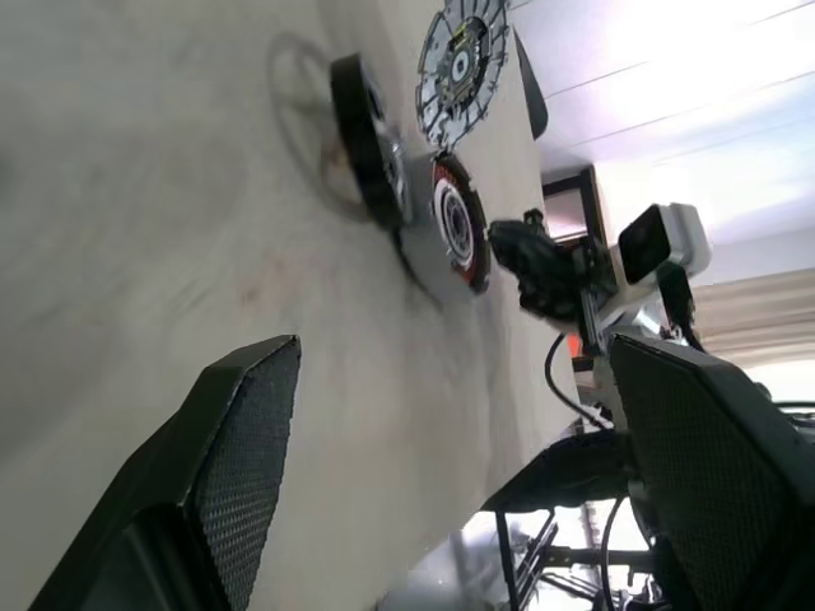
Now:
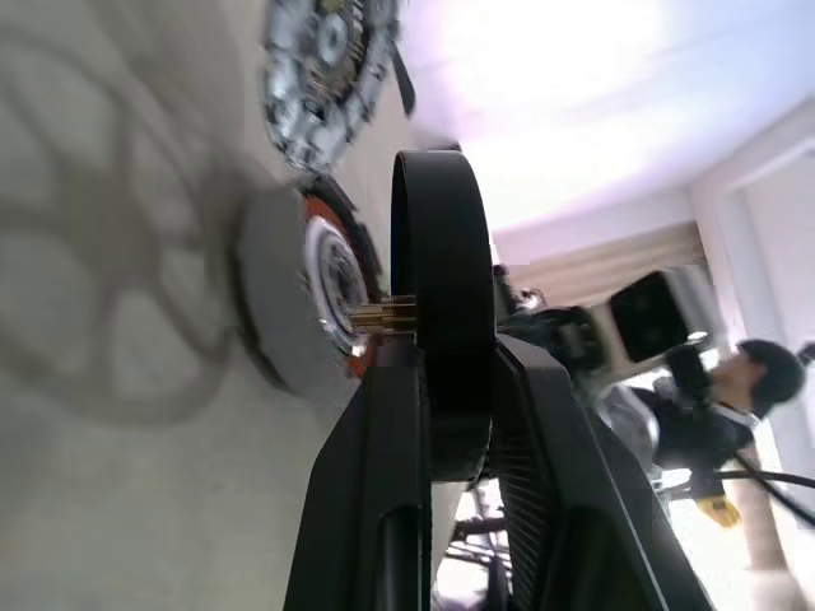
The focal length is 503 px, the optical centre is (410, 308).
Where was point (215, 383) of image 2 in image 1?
[377, 259]
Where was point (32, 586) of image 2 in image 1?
[306, 294]
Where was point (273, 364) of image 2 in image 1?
[408, 262]
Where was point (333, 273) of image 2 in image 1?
[450, 214]
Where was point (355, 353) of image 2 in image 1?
[461, 266]
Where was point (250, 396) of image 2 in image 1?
[394, 275]
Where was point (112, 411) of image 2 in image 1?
[332, 247]
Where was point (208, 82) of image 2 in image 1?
[384, 95]
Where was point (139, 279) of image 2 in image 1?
[346, 192]
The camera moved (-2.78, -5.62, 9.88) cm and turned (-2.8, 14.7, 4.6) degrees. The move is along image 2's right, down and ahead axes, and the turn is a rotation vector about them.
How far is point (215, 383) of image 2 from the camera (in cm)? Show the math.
Match in image 1: (377, 259)
Lens distortion: small
With the camera's turn undone = (377, 259) rotated by (2.8, -14.7, -4.6) degrees = (236, 239)
Disparity in y = 239 - 383 = -144 px
Pixels from centre = 239 - 308 = -69 px
Depth = (focal length * move down - pixels from centre * move ahead) / disparity = (503 * (-5.62) - (-69) * 9.88) / (-144) = (-2826.86 - (-681.72)) / (-144) = -2145.14 / (-144) = 14.9 cm
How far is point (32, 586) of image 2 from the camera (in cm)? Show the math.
Match in image 1: (306, 294)
Lens distortion: too large to triangulate
Depth by eye: about 8.2 cm
